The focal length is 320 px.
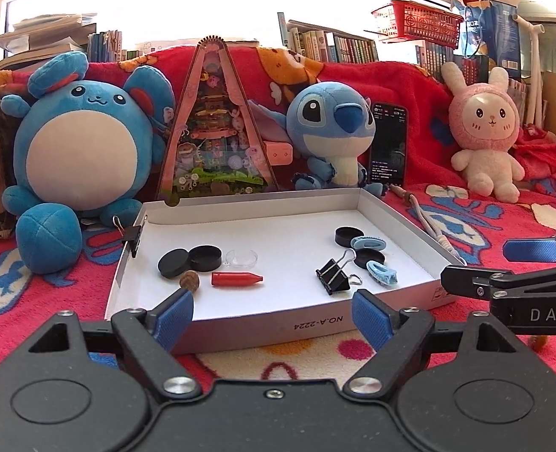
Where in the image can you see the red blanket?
(22, 332)

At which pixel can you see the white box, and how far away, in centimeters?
(276, 323), 20.9 centimeters

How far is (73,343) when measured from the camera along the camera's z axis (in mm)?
69

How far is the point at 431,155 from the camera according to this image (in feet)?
1.97

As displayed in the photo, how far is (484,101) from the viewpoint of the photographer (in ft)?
1.65

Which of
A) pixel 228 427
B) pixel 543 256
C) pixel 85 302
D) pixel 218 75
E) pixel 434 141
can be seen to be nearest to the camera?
pixel 228 427

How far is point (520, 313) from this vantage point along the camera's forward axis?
3.80 inches

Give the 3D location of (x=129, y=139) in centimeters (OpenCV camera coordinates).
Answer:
(-18.7, -10.8, 35.7)

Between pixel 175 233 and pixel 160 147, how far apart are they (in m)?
0.13

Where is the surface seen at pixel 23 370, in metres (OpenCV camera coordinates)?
(-0.060, 0.035, 0.050)

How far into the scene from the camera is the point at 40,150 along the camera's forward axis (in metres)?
0.29

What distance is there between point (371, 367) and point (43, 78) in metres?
0.43

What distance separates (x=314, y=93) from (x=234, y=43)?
19.0 cm

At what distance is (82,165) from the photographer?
1.044ft

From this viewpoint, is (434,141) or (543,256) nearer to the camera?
(543,256)

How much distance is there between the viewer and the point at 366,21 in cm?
64.3

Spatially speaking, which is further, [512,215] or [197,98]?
[512,215]

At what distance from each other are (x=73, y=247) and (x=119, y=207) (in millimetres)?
111

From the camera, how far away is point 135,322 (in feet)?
0.29
